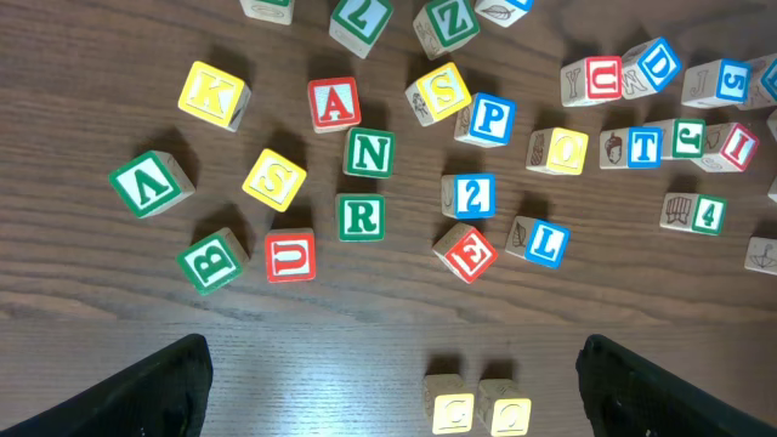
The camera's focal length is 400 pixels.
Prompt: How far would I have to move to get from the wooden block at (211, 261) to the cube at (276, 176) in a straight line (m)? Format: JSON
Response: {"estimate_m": 0.065}

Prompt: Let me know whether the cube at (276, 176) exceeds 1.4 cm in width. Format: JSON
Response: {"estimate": true}

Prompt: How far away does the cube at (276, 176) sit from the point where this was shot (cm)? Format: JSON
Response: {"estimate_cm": 24.4}

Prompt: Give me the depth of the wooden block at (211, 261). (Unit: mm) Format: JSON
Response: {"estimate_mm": 242}

